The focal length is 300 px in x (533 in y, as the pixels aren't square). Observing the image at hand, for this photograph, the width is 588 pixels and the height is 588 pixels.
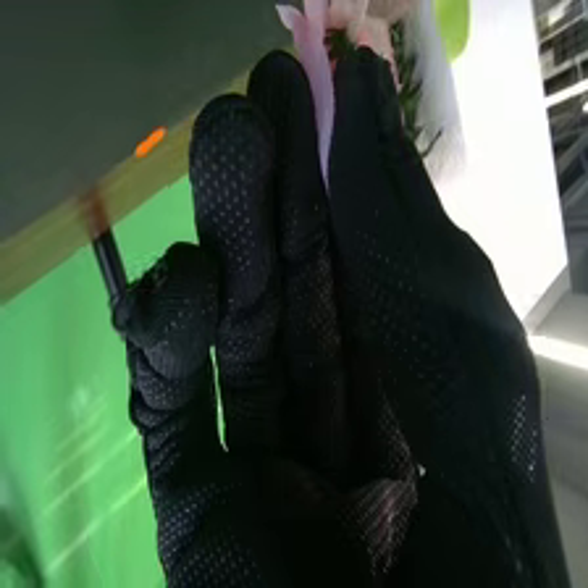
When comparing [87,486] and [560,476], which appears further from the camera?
[560,476]

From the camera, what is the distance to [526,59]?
2.324 m

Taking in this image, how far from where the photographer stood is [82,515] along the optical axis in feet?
3.498

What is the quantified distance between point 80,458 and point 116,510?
0.556 feet

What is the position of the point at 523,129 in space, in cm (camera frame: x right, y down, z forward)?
(178.7, -71.9, 231.5)

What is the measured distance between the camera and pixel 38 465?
102.0 centimetres

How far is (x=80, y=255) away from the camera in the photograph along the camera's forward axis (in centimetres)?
106.3

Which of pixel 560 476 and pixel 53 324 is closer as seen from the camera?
pixel 53 324

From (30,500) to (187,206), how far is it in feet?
2.559

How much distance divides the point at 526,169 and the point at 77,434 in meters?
3.019

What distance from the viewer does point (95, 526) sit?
1080 mm

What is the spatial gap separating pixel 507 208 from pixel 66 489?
2.827 metres

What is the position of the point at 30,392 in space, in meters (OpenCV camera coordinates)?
(-0.918, 0.195, 1.012)

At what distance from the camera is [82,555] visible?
106.7 centimetres

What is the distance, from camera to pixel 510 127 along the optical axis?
2256mm

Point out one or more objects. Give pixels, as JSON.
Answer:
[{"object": "pink flower", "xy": [316, 59]}]

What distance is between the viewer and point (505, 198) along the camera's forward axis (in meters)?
2.243

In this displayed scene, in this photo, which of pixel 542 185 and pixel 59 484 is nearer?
pixel 59 484
